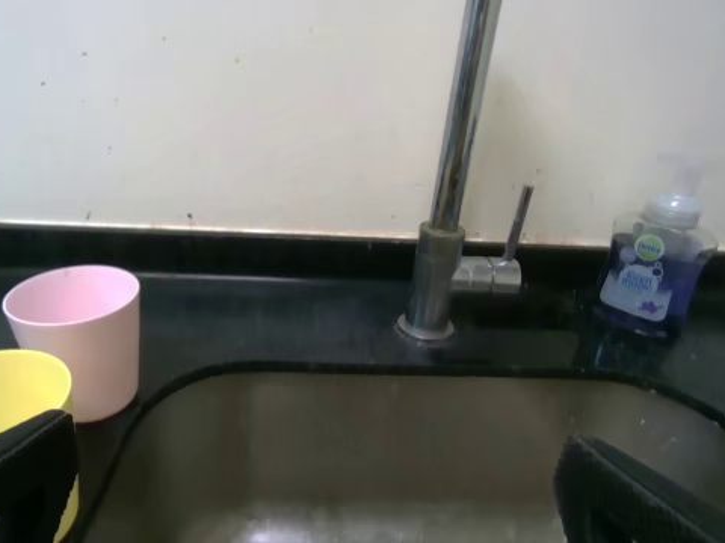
Input: What's the length of the vector from the tap seen at 458,151 to the point at 719,186?
[A] 10.7 inches
[B] 5.9 inches
Output: A
Input: Give the depth of the point at 598,217 relative to the camera.
[A] 9.8 inches
[B] 17.4 inches
[C] 31.1 inches
[D] 5.5 inches
Output: B
Input: Is the distance from the camera to the soap bottle seen at 654,264 smaller than the distance from the camera to the tap seen at 458,151?
[A] No
[B] Yes
Output: A
Input: Given the point at 473,340 and the point at 192,442, return the one closer to the camera.
[A] the point at 473,340
[B] the point at 192,442
Output: B
